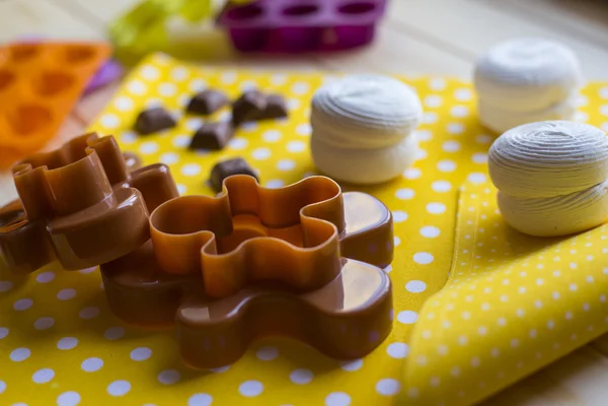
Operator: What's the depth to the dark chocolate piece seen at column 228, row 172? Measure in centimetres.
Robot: Approx. 56 centimetres
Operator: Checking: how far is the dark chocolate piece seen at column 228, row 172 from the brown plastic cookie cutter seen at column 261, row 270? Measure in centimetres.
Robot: Approx. 10 centimetres
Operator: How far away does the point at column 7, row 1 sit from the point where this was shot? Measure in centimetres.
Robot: Approx. 83 centimetres
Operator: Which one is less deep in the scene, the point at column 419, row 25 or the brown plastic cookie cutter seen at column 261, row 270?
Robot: The brown plastic cookie cutter seen at column 261, row 270
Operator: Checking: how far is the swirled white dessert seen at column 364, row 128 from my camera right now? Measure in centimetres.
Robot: Approx. 54 centimetres
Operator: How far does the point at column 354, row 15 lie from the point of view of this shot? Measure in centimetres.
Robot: Approx. 70 centimetres
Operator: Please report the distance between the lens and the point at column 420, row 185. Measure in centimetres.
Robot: Approx. 56 centimetres
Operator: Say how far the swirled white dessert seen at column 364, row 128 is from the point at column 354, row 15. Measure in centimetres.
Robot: Approx. 18 centimetres
